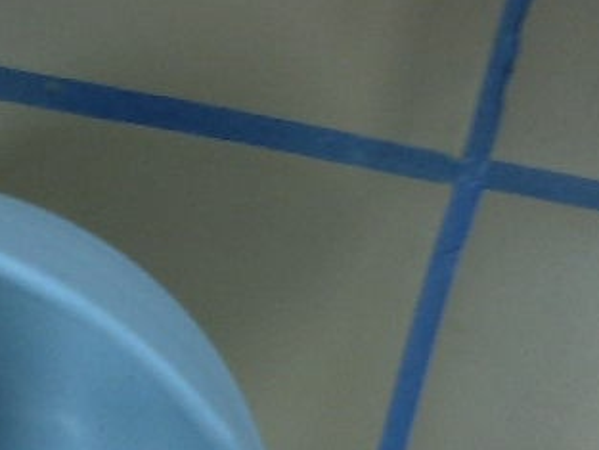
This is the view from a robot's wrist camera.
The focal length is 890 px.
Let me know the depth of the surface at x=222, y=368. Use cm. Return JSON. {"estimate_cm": 19.2}
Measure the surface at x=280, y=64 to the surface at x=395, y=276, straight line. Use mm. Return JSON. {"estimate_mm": 77}
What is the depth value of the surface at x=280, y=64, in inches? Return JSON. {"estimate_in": 10.5}
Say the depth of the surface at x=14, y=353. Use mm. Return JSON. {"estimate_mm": 194}
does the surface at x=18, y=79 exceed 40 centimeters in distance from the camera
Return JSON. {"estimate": false}
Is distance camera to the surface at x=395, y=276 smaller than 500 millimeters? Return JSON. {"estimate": true}
